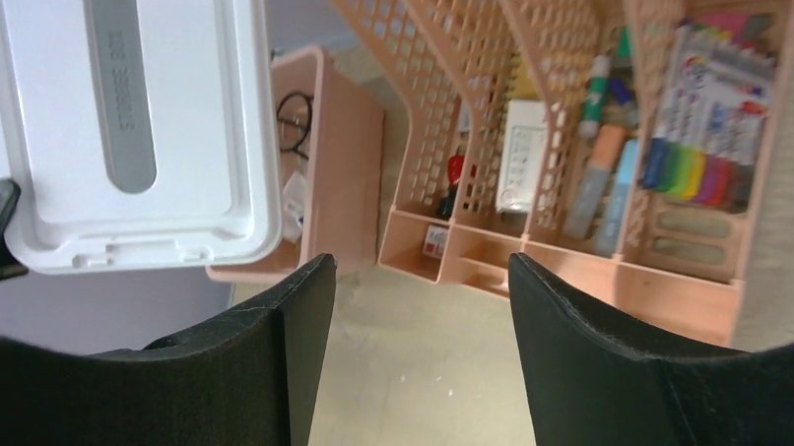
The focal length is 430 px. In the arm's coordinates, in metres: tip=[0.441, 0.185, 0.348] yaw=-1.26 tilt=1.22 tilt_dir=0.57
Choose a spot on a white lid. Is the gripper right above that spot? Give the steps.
White lid: pixel (140, 159)
Going straight down, the gripper lands at: (620, 300)
Error right in the image ≈ -0.265 m
Error up in the image ≈ 0.099 m
Image right, in the arm's axes = (cos(yaw), sin(yaw)) = (cos(-1.26), sin(-1.26)) = (0.306, -0.952)
Image up, in the arm's axes = (-sin(yaw), cos(yaw)) = (0.952, 0.306)
Move = error right · image right + error up · image up = -0.265 · (0.306, -0.952) + 0.099 · (0.952, 0.306) = (0.013, 0.283) m
Goal = tip + move = (0.441, 0.185) + (0.013, 0.283) = (0.454, 0.468) m
Distance to move = √(0.013² + 0.283²) = 0.283 m
Lined up (within 0.02 m)? 0.283 ≥ 0.02, so no
